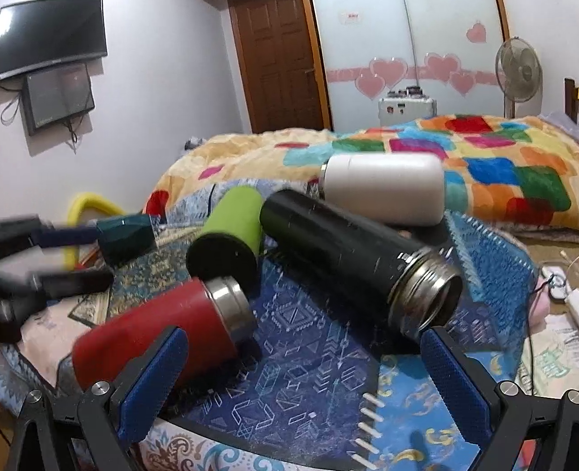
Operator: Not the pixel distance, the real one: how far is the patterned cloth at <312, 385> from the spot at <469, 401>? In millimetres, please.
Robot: Straight line: 109 millimetres.
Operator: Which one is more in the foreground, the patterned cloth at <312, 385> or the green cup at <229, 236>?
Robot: Should be the patterned cloth.
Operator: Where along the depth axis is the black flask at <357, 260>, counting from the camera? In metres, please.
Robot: It's 0.172 metres away.
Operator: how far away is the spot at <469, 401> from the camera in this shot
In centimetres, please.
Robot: 5.9 centimetres from the camera.
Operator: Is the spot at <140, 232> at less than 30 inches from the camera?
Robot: yes
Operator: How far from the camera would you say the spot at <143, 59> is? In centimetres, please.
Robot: 140.5 centimetres from the camera.
